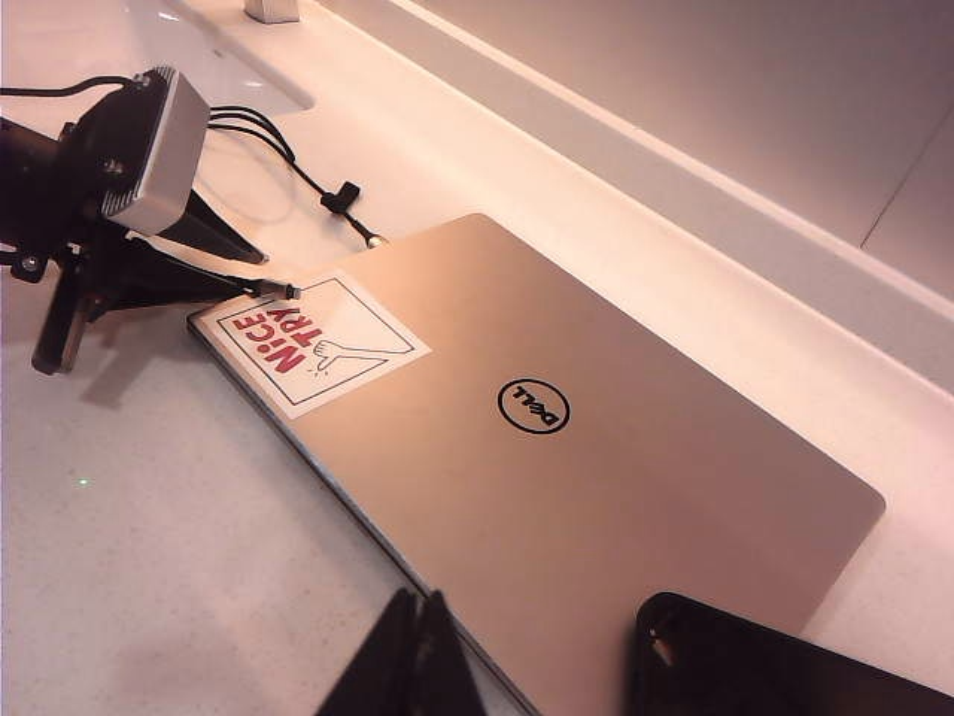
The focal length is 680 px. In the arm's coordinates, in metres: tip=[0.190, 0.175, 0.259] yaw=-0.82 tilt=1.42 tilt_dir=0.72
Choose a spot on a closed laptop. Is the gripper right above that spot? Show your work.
Closed laptop: at (567, 449)
Going straight down, the gripper lands: below the image
Gap right in the image ≈ 0.083 m
Gap up in the image ≈ 0.187 m
Image right, in the arm's axes = (cos(yaw), sin(yaw)) = (cos(-0.82), sin(-0.82)) = (0.682, -0.731)
Image up, in the arm's axes = (-sin(yaw), cos(yaw)) = (0.731, 0.682)
Move = gap right × image right + gap up × image up = 0.083 × (0.682, -0.731) + 0.187 × (0.731, 0.682) = (0.193, 0.067) m
New position = tip + move = (0.190, 0.175) + (0.193, 0.067) = (0.383, 0.242) m
Length of the move = √(0.193² + 0.067²) = 0.204 m
Lined up (within 0.02 m)? 0.204 ≥ 0.02, so no
